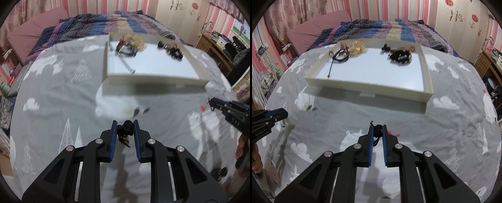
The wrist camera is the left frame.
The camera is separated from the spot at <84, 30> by 87.6 cm.
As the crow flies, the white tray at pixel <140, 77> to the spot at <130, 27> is 115.2 cm.
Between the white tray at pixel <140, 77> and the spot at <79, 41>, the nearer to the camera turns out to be the white tray at pixel <140, 77>.
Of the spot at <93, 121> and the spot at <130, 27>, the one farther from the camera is the spot at <130, 27>.
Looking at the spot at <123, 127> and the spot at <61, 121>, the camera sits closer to the spot at <123, 127>.
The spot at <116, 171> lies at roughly 12.9 cm from the camera.
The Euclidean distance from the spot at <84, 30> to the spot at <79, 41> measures 87.6 cm.
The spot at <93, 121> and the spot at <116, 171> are 9.9 cm apart.
